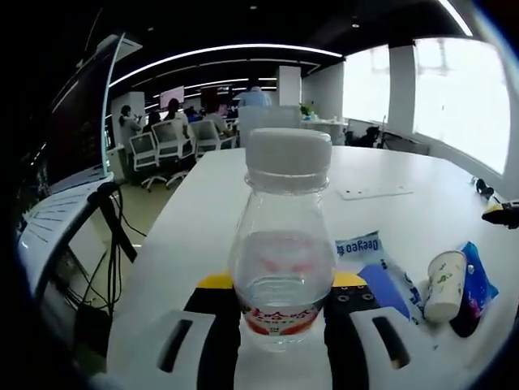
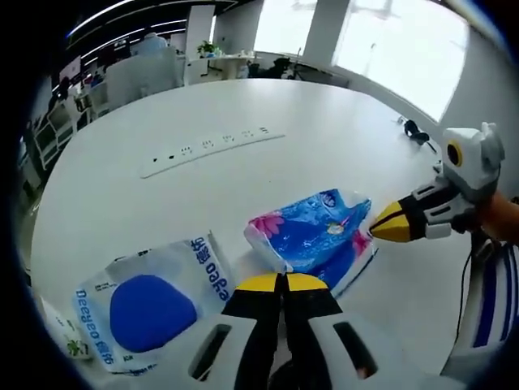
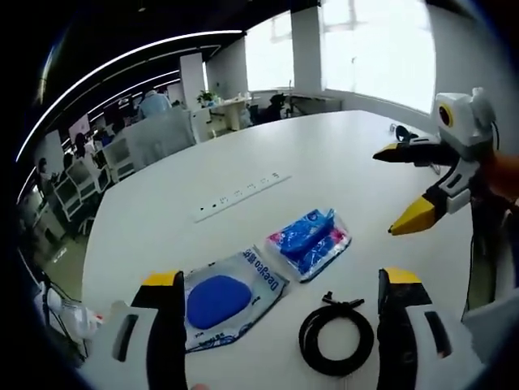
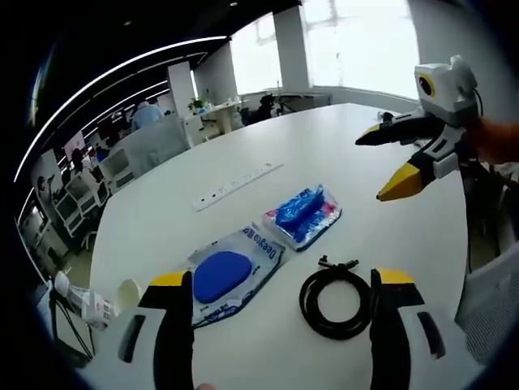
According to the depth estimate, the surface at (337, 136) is 68 centimeters from the camera.
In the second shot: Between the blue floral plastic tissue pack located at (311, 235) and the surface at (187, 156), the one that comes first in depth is the blue floral plastic tissue pack located at (311, 235).
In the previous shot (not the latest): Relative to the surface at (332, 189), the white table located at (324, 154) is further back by 17 centimeters.
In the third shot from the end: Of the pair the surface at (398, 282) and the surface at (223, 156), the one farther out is the surface at (223, 156).
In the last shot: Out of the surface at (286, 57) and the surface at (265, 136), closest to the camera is the surface at (265, 136).
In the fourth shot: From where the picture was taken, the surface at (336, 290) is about 21 centimeters away.
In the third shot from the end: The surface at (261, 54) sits 192 centimeters from the camera.
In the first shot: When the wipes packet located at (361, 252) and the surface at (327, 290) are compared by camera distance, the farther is the wipes packet located at (361, 252).
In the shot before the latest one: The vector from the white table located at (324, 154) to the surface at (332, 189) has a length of 22 centimeters.
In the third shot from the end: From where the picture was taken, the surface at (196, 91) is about 51 centimeters away.
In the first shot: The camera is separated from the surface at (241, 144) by 107 centimeters.
